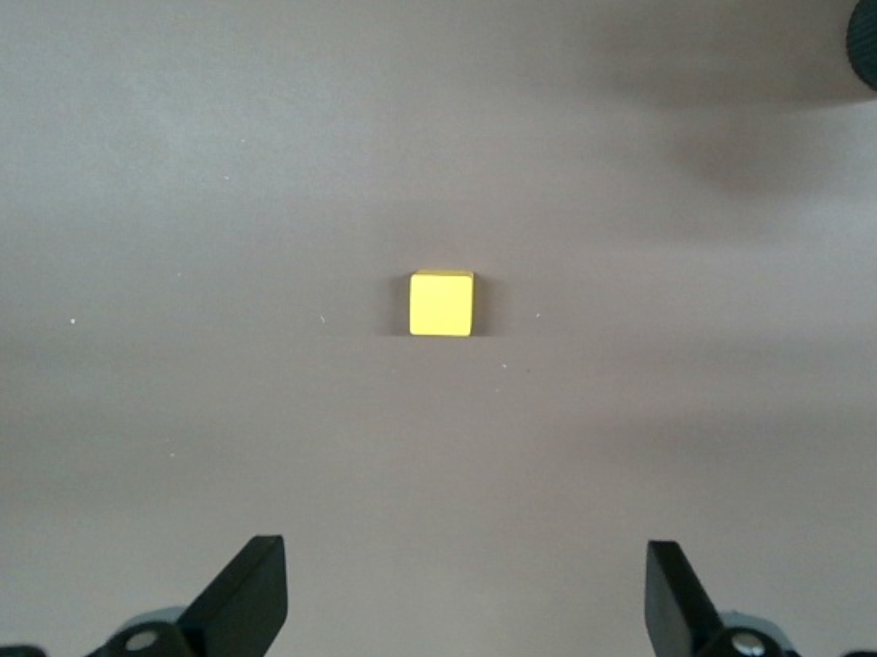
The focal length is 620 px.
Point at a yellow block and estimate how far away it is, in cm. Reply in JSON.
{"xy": [439, 294], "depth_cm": 50.1}
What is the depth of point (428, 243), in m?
0.540
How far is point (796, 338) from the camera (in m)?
0.568
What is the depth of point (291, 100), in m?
0.512
